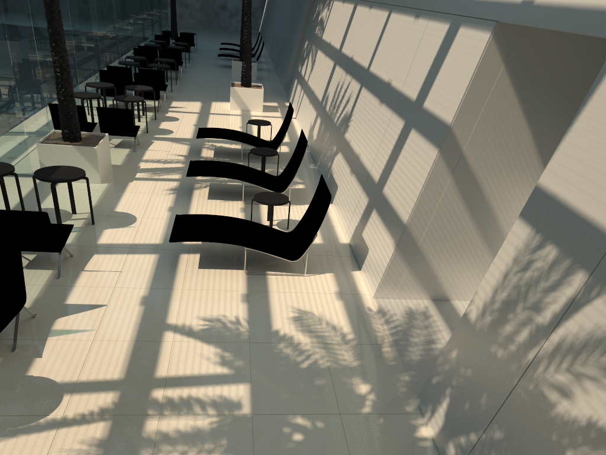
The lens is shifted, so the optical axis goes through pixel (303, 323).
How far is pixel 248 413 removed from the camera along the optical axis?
4.74m

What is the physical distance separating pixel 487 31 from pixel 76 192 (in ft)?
22.6

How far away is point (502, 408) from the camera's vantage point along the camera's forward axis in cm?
385

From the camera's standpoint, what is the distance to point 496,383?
398cm

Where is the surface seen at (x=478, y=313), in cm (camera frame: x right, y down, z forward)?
(149, -8, 439)

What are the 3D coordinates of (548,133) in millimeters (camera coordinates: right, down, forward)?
(2759, -2130, 5790)

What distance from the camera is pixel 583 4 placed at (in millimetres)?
3901

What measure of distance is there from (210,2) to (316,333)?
141ft

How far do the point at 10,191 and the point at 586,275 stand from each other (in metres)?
8.82

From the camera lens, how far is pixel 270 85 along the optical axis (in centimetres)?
2035

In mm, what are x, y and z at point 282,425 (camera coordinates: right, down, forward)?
(-184, 918, 4645)

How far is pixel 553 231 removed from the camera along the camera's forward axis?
370cm

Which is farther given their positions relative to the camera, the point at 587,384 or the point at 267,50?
the point at 267,50

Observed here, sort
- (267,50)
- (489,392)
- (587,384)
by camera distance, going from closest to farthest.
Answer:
1. (587,384)
2. (489,392)
3. (267,50)

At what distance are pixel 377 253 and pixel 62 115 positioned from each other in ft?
20.5

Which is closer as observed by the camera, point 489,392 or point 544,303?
point 544,303

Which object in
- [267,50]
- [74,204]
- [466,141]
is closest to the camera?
[466,141]

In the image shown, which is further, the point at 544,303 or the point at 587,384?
the point at 544,303

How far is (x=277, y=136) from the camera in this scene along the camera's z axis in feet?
38.6

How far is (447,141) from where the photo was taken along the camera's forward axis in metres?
5.72

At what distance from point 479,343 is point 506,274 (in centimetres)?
60

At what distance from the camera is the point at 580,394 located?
125 inches

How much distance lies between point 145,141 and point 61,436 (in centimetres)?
940
